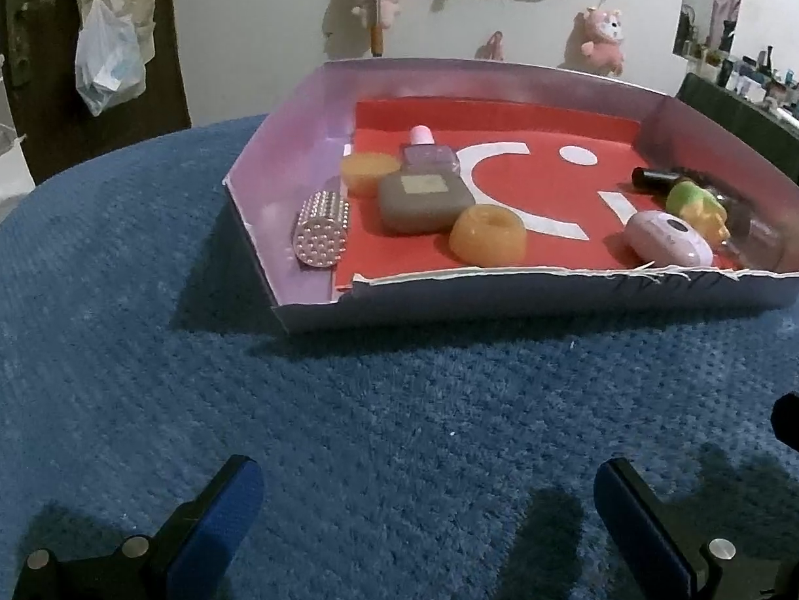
Operator: If this photo were printed across a two-page spread, which page would the yellow-green toy be on, left or right?
Robot: right
Operator: Which side of the grey-brown block near (423, 202) is the midpoint between the grey-brown block near (423, 202) and the pale pink round gadget, right or left?
Robot: right
Operator: One person says the studded silver cylinder near (319, 236) is left of the pale pink round gadget in the camera view; another says right. Which word did the mistaken person use: left or right?
Robot: right
Operator: Suppose a calibration error shifted a marker from the studded silver cylinder near (319, 236) to the yellow-green toy. In which direction is the shift, right or left?
Robot: right
Operator: If both were the same real size, which would look bigger in the photo: the studded silver cylinder near (319, 236) or the pink cap near (422, 133)?
Robot: the studded silver cylinder
Operator: If someone at the camera is told to take the leftmost of the two, which do they pick, the dark bottle near (657, 178) or the pink cap near (422, 133)?
Robot: the pink cap
